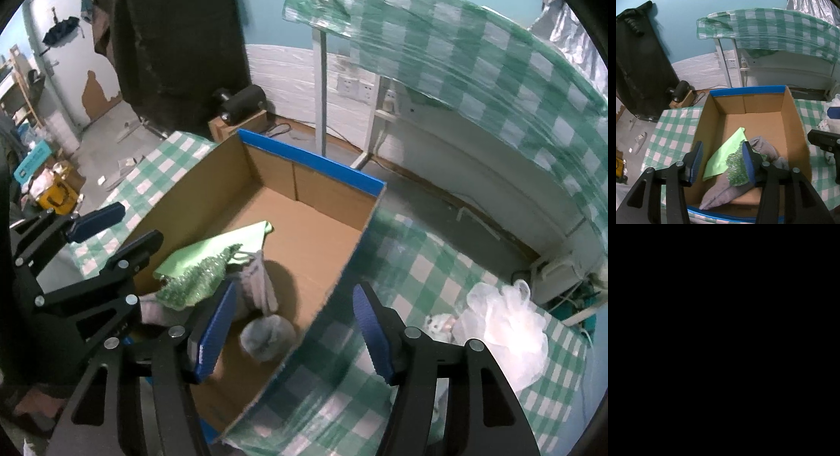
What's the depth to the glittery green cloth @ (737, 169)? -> 17.4 cm
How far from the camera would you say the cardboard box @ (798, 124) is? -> 18.4 cm
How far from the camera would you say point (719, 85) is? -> 100.9 cm
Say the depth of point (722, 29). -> 29.8 cm
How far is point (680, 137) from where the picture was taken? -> 34.4 cm
